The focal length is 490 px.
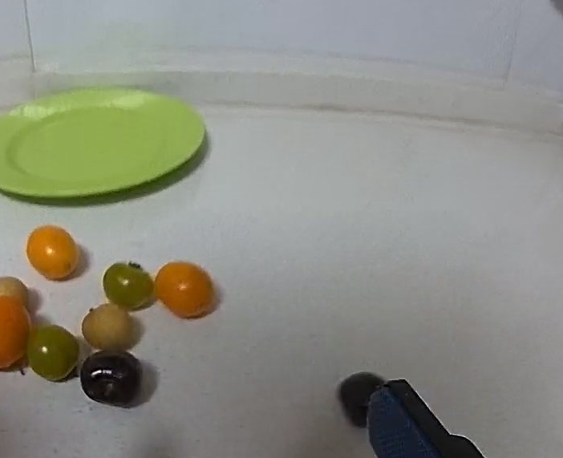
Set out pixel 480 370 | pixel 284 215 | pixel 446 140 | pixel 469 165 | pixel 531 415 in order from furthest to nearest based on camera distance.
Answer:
pixel 446 140 → pixel 469 165 → pixel 284 215 → pixel 480 370 → pixel 531 415

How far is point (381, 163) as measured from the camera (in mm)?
469

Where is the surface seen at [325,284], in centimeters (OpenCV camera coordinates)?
(2.9, 3.5, 31.9)

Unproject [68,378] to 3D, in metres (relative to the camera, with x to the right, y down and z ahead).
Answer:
(-0.107, 0.079, 0.230)

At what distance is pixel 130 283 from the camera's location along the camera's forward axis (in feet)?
0.875

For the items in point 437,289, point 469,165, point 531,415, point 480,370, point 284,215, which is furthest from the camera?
point 469,165

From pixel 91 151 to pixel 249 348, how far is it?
25.5 cm

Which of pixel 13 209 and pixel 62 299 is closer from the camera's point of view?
pixel 62 299

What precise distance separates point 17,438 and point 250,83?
17.12 inches

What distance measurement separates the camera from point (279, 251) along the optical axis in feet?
1.115

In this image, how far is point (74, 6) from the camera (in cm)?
46.0

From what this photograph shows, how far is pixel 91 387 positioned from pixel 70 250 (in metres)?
0.102

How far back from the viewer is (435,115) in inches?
22.87

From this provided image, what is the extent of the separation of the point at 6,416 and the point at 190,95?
40.7 centimetres

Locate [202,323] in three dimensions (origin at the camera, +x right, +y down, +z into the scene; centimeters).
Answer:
(-4.4, 5.4, 27.6)

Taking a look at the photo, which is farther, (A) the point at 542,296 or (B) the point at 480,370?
(A) the point at 542,296

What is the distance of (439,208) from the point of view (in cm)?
41.4

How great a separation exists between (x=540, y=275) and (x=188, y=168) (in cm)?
30.8

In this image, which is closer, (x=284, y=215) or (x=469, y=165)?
(x=284, y=215)

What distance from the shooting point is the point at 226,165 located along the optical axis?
0.429m

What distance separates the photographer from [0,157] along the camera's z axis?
0.384 m

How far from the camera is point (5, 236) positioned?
12.41 inches

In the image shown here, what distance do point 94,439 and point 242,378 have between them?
82 mm
